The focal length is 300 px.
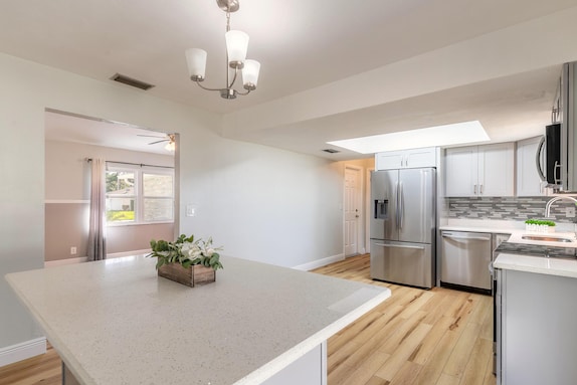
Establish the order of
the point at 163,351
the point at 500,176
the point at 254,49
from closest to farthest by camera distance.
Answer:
the point at 163,351
the point at 254,49
the point at 500,176

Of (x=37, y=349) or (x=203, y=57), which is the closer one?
(x=203, y=57)

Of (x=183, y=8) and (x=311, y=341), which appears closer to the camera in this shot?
(x=311, y=341)

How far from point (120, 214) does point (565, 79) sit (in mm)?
6584

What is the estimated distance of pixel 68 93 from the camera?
97.0 inches

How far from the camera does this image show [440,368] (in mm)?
2103

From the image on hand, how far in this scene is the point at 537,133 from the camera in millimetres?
3240

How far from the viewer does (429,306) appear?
3.33 m

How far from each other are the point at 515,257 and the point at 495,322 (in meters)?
0.58

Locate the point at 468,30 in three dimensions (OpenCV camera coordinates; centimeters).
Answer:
(111, -99, 183)

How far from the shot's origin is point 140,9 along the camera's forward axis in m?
1.66

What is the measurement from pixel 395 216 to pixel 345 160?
1.80m

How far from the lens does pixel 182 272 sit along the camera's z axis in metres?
1.32

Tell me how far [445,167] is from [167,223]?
5.58 m

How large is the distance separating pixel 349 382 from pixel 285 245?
8.72ft

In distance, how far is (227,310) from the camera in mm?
1009

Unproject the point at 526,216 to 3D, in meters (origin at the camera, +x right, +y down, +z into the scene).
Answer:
(3.13, 0.32, 3.88)

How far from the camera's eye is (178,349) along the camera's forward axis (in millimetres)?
737

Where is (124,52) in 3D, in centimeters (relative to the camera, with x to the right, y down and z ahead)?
(-118, -100, 214)

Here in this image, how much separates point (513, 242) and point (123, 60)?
3.58 meters

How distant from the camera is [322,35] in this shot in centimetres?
190

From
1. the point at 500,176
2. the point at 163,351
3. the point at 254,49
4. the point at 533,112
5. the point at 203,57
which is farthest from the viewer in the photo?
the point at 500,176

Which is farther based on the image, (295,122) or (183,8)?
(295,122)
